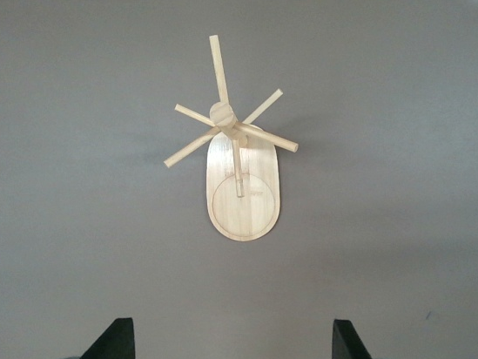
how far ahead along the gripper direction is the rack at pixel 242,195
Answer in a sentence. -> The forward offset of the rack at pixel 242,195 from the gripper's fingertips along the tool axis is 31.0 cm.
